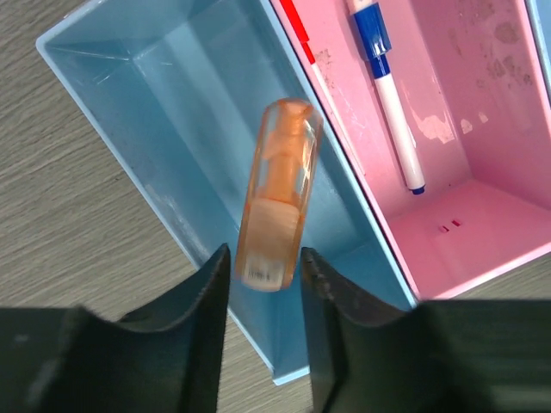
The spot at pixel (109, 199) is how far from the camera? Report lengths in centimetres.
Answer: 20.1 cm
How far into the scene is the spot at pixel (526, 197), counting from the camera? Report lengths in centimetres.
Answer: 16.1 cm
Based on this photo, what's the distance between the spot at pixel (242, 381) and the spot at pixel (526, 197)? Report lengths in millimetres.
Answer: 220 mm
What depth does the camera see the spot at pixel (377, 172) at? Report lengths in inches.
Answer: 7.9 in
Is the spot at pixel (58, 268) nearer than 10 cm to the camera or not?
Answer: no
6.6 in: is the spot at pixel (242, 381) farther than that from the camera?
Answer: yes
